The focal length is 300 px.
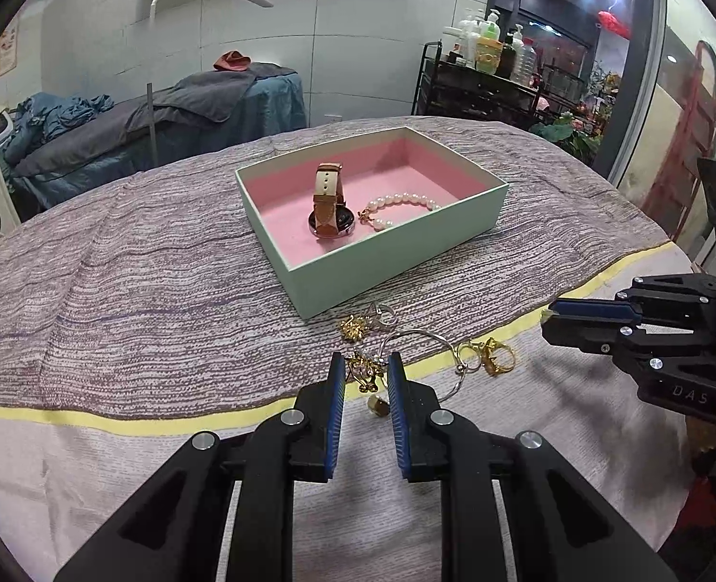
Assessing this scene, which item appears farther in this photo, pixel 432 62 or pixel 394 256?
pixel 432 62

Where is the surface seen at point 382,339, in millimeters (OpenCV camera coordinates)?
(15, 30, 184)

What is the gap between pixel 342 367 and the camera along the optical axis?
0.380 feet

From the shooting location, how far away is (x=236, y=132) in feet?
2.304

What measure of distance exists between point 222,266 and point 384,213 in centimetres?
15.1

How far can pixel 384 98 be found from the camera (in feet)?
3.755

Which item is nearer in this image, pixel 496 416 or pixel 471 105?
pixel 496 416

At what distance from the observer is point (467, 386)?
0.159m

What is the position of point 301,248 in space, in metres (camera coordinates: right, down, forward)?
(-0.047, -0.035, 0.237)

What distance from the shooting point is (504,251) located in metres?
0.237

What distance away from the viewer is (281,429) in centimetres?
7.5

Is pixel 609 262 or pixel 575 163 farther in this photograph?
pixel 575 163

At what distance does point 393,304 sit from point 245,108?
0.781 m

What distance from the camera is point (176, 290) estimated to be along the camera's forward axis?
0.667ft

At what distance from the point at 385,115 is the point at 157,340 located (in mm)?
1376

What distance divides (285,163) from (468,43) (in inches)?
33.91

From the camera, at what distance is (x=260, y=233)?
211mm

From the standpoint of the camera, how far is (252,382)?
0.532ft

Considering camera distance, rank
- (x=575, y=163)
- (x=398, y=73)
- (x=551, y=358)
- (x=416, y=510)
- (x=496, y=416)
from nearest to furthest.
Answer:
(x=416, y=510)
(x=496, y=416)
(x=551, y=358)
(x=575, y=163)
(x=398, y=73)

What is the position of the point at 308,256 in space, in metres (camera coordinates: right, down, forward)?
(-0.039, -0.027, 0.231)

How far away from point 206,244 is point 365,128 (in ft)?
1.019

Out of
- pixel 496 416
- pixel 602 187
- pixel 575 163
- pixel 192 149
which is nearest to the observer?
pixel 496 416

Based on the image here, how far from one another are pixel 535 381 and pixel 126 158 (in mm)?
1099
